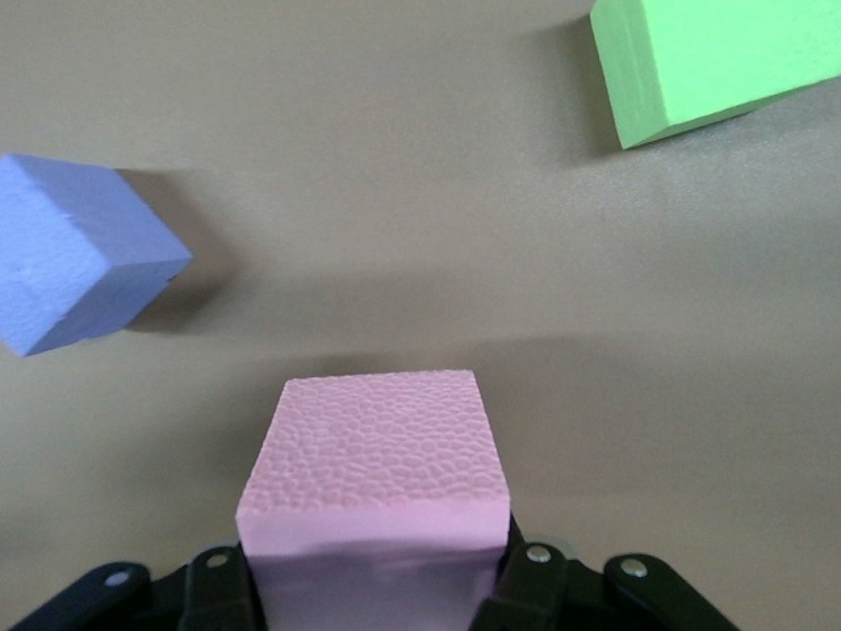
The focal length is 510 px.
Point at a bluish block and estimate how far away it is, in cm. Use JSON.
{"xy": [88, 255], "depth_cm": 19.7}
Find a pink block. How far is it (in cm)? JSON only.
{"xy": [375, 509], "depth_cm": 10.3}
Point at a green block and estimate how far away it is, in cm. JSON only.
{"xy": [687, 65], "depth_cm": 16.6}
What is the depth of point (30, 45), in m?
0.246
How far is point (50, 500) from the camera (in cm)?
29.1
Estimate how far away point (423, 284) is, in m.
0.246
